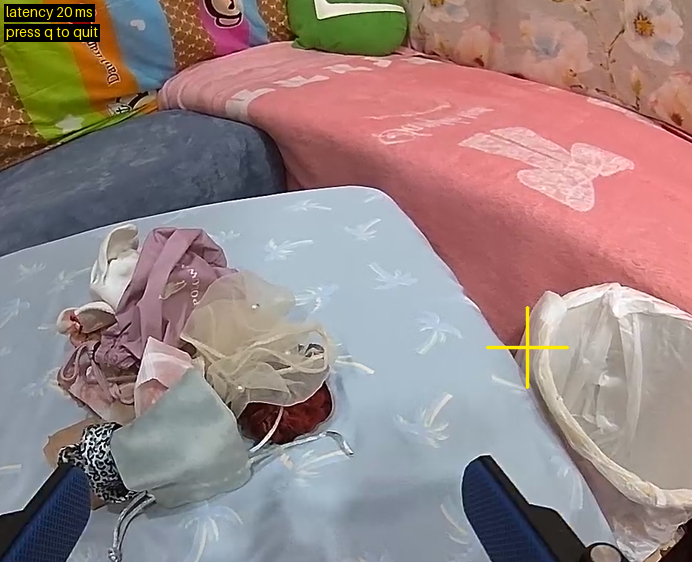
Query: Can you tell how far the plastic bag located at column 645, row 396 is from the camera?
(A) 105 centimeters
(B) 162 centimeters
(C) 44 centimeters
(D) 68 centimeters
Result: C
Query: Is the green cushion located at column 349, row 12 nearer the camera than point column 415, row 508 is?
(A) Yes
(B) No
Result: B
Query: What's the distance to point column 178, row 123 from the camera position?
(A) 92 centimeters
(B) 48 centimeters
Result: A
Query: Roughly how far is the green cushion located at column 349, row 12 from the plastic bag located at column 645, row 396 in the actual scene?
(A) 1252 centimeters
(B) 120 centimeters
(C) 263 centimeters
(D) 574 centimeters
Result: B
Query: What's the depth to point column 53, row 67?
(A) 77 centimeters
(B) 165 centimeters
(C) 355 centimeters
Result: A
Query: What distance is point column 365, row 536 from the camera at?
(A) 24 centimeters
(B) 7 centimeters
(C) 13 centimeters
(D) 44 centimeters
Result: A
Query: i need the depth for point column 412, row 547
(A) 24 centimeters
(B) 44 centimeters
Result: A
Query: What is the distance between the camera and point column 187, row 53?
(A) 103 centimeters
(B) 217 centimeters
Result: A
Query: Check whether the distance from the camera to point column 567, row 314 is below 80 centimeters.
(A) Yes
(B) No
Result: A
